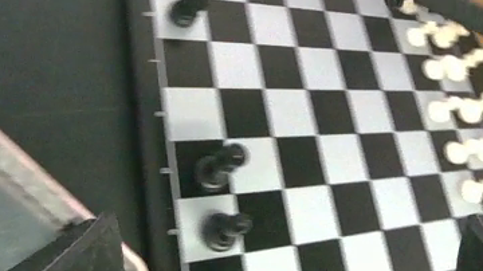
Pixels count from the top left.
<question>What forward advance puts the fingertips level with the black pawn at pixel column 193, row 3 in cm?</question>
<answer>About 22.0 centimeters along the axis.</answer>
<question>Lateral offset, tool tip to the black pawn at pixel column 193, row 3 in cm?</question>
<answer>Just about 5.9 centimeters left.</answer>
<question>How big is the gap between the gripper tips and the board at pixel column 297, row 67 in cm?</question>
<answer>It's 25.6 centimeters.</answer>
